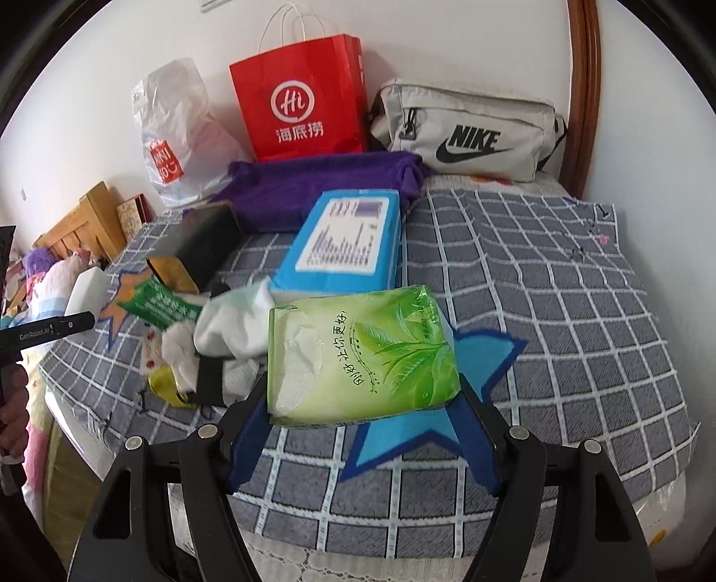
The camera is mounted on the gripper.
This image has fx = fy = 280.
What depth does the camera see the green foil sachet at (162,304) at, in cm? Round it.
22 cm
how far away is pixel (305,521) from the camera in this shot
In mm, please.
133 mm
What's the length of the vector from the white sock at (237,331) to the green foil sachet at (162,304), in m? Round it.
0.11 m
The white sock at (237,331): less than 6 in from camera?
no
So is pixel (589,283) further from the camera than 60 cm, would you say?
no
